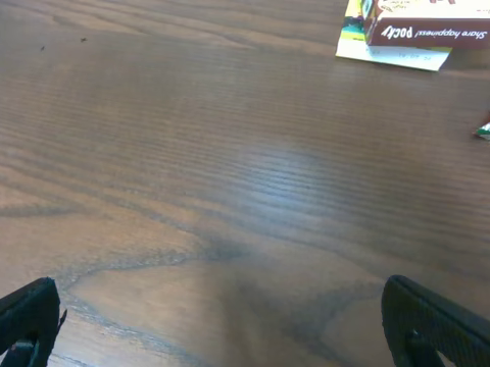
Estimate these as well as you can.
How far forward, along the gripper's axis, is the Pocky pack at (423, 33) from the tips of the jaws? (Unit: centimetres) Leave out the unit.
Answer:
19.1
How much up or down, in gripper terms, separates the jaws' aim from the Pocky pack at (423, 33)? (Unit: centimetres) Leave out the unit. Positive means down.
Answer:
-7.1
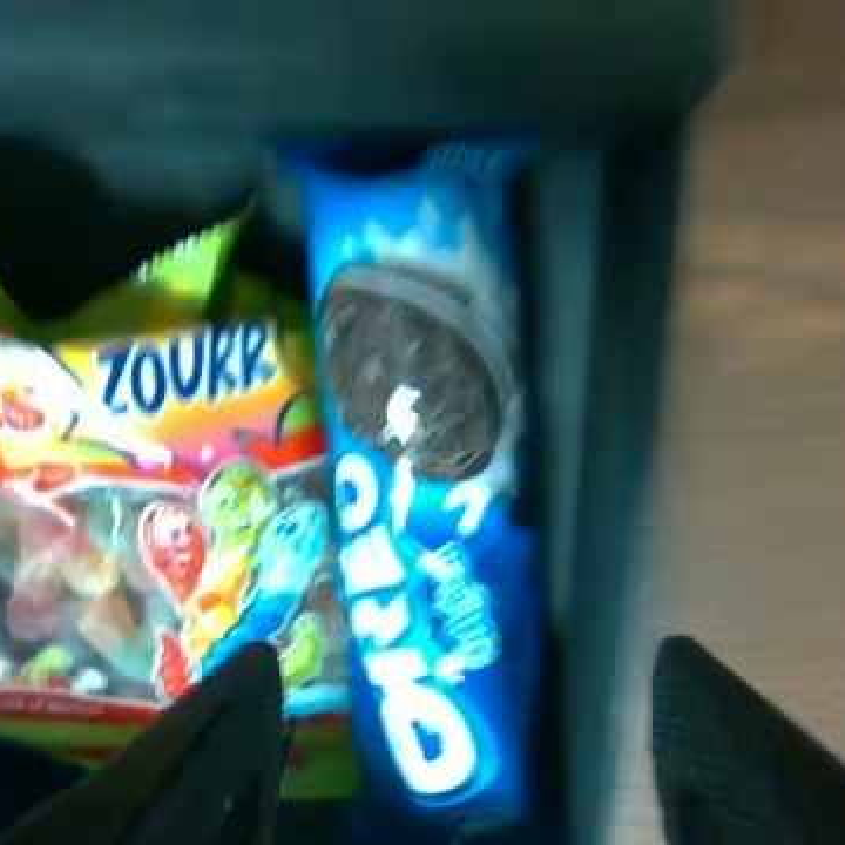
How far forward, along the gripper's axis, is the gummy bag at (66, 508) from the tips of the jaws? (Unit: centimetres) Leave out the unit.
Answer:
6.9
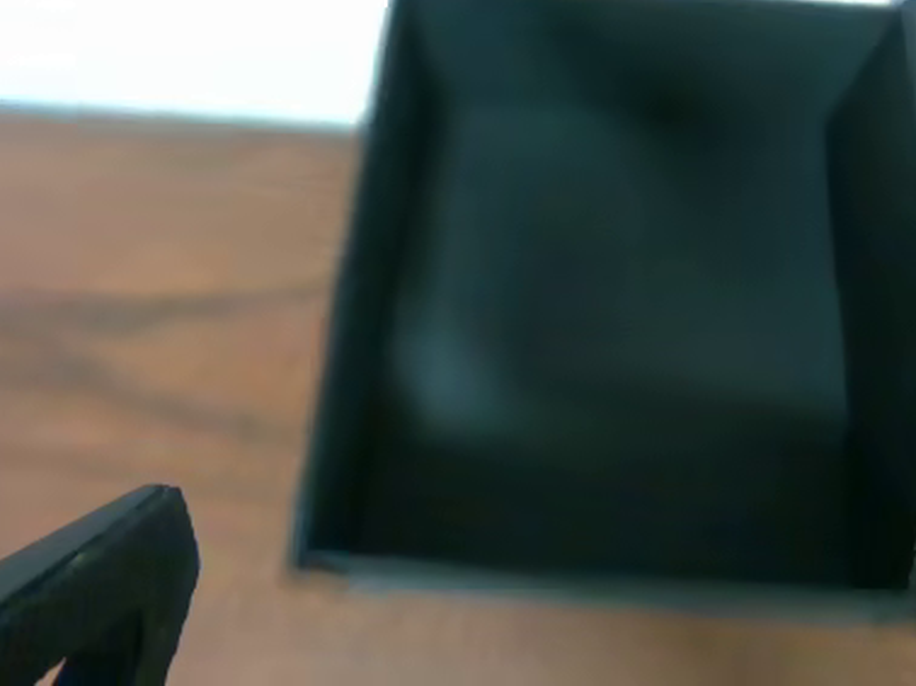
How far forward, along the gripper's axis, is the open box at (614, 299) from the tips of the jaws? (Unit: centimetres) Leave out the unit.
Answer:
20.4
